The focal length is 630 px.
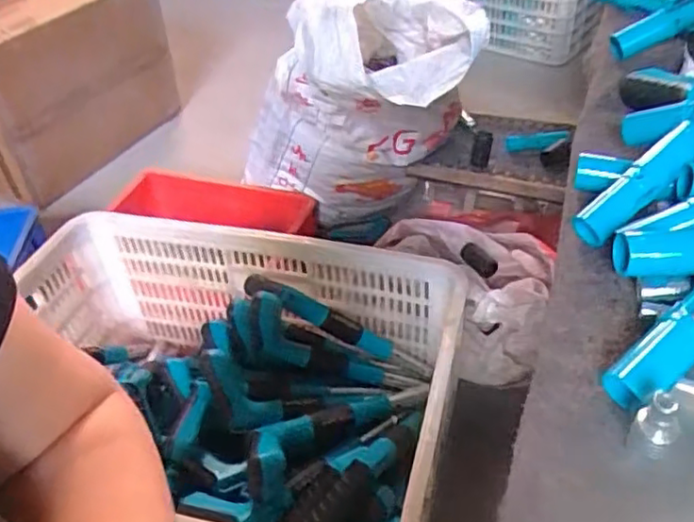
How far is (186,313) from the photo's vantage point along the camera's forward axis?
109.0cm

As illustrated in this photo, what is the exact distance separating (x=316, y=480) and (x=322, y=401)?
0.503 feet

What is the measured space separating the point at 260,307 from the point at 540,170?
637 mm

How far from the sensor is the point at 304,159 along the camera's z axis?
125.1cm

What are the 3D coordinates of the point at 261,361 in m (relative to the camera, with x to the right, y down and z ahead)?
(-0.126, 0.148, 0.945)

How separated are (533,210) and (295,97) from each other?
50.7 centimetres

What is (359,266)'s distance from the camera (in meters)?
0.910

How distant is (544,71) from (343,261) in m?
1.671

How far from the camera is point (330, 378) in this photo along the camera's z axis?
3.109 ft

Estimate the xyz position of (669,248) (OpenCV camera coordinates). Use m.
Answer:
(0.222, -0.008, 0.421)

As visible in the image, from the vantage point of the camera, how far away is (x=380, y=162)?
1.180m

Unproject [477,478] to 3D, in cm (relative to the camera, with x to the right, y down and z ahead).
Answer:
(19.8, 32.8, 95.7)

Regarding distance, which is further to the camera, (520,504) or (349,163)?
(349,163)

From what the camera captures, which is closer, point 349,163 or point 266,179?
point 349,163

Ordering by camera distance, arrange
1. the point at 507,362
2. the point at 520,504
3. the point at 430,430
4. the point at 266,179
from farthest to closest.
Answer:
the point at 266,179 → the point at 507,362 → the point at 430,430 → the point at 520,504

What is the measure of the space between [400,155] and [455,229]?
0.580 feet

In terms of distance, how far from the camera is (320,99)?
3.327 ft

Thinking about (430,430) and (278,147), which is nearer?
(430,430)

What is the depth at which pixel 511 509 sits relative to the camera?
0.340 metres

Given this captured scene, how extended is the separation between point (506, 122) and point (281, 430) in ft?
2.745

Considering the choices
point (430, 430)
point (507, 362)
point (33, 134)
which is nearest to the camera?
point (430, 430)

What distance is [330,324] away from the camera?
92.7 cm

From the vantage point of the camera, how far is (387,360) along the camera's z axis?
967 mm
